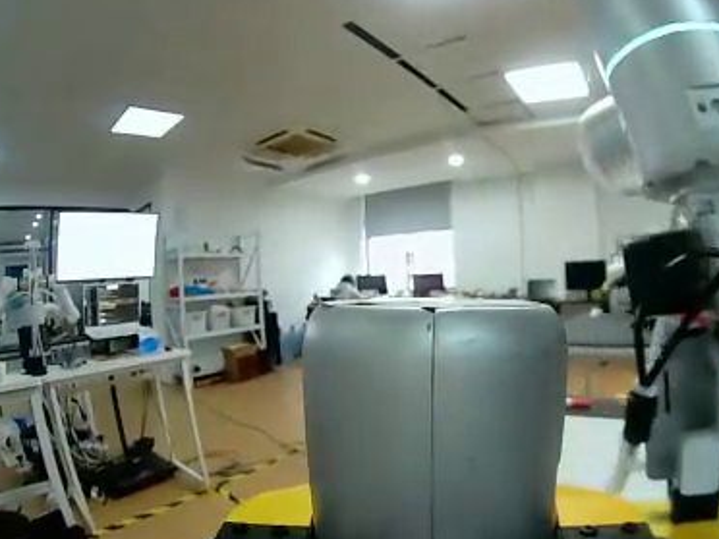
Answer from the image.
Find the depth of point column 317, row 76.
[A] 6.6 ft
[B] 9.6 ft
[B]

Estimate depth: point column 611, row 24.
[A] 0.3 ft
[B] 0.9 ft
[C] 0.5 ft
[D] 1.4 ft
[C]

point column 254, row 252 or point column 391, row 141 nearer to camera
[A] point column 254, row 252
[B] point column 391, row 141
[B]

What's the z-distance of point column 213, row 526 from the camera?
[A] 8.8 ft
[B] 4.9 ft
[B]

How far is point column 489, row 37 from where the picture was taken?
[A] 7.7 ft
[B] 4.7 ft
[A]

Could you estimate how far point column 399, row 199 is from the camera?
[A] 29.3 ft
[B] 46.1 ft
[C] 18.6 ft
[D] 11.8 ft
[C]

